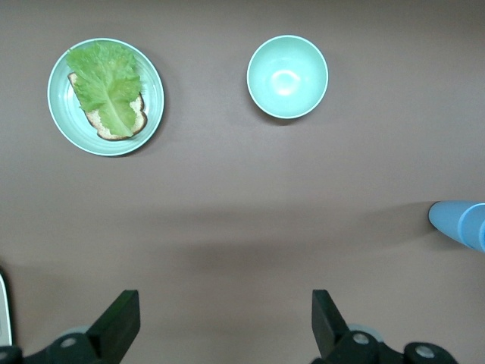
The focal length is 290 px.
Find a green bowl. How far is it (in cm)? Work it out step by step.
Pixel: (286, 68)
Edge pixels: (287, 35), (287, 118)
Apparent size = 118 - 35 = 83 px
Physical size ≈ 13.7 cm
Distance = focal length × physical size / apparent size = 290 × 13.7 / 83 = 47.9 cm
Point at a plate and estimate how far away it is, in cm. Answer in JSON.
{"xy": [71, 121], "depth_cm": 52.4}
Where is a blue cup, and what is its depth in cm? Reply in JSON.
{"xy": [458, 219], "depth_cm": 47.9}
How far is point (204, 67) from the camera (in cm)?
53.1
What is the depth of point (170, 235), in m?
0.56
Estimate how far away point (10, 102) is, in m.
0.53
